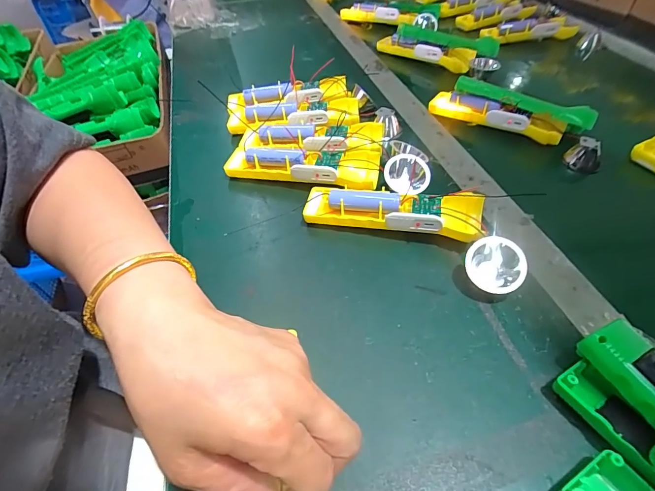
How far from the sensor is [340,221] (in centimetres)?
34.2

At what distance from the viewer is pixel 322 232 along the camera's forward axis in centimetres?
35.3

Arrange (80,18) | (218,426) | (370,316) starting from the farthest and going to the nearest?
(80,18) > (370,316) > (218,426)

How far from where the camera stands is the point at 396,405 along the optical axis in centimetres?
24.4

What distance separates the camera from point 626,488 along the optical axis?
0.659 ft

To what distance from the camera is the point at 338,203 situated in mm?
344

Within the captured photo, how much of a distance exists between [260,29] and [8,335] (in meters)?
0.71

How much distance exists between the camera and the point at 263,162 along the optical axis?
39.1cm

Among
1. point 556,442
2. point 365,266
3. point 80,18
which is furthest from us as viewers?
point 80,18

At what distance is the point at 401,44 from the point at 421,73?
60 mm

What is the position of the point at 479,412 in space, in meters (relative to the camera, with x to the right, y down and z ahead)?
(0.100, 0.110, 0.238)

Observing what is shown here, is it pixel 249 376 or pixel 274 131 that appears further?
pixel 274 131

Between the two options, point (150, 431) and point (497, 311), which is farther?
point (497, 311)

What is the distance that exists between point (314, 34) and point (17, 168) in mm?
618

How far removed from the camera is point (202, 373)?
0.16 m

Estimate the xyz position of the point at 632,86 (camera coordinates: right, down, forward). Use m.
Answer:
(0.622, -0.325, 0.743)

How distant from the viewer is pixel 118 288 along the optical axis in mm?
181

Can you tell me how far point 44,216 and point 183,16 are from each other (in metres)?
0.65

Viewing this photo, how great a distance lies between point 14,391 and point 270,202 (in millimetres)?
249

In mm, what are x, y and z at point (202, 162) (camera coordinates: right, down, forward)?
(-149, -99, 433)

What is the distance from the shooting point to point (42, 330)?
0.22 meters

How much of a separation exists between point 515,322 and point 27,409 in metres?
0.33

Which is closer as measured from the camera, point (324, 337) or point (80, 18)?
point (324, 337)
